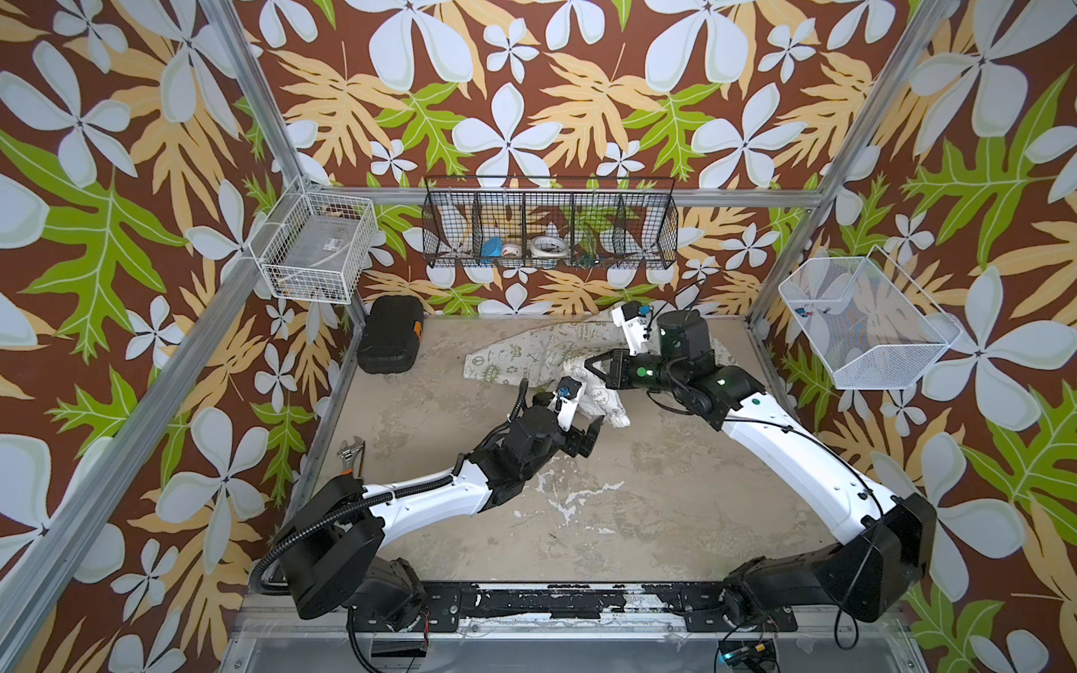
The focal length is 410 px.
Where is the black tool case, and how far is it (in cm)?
(392, 329), 112.4 cm
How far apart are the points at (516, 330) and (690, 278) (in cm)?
51.6
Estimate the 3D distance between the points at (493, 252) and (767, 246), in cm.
72.2
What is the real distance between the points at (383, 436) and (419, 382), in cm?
16.6
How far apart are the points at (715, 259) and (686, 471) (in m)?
0.58
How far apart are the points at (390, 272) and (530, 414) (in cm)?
73.2
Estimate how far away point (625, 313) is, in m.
0.69
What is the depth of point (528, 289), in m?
1.19
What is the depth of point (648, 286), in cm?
118.1
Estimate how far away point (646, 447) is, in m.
0.97
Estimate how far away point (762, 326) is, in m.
1.25
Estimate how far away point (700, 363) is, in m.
0.58
